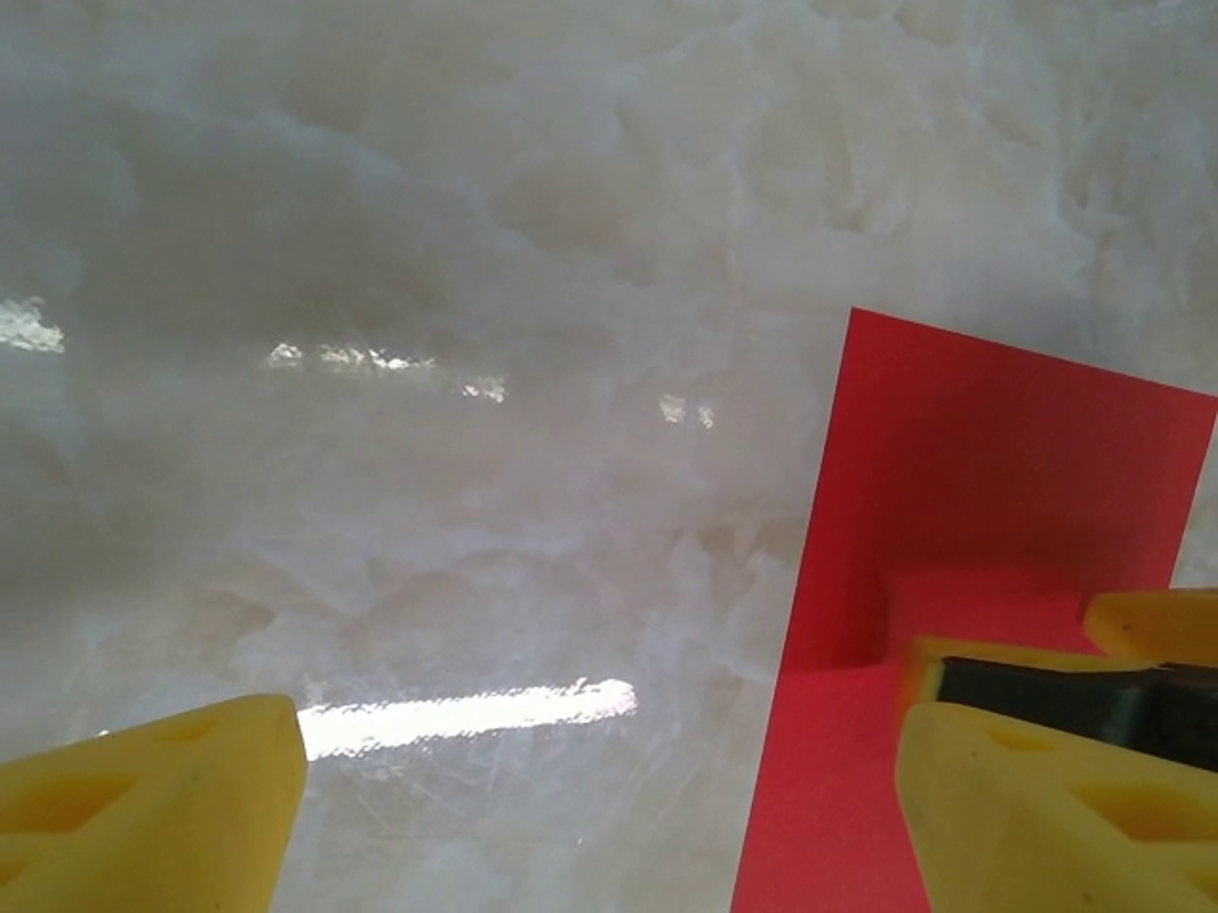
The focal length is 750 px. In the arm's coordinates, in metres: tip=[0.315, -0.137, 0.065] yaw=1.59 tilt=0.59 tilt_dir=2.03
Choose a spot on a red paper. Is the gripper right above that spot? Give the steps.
Red paper: at (1003, 484)
Where the gripper would land: (452, 596)
Offset right in the picture: about 0.162 m
Offset up in the picture: about 0.003 m
Picture right, in the arm's axes = (cos(yaw), sin(yaw)) = (cos(1.59), sin(1.59)) = (-0.019, 1.000)
Picture up, in the arm's axes = (-sin(yaw), cos(yaw)) = (-1.000, -0.019)
Move = offset right * picture right + offset up * picture up = 0.162 * (-0.019, 1.000) + 0.003 * (-1.000, -0.019) = (-0.006, 0.162) m
New position = tip + move = (0.315, -0.137) + (-0.006, 0.162) = (0.309, 0.025) m
Length of the move = sqrt((-0.006)^2 + 0.162^2) = 0.162 m
Lined up (within 0.02 m)? 0.162 >= 0.02, so no
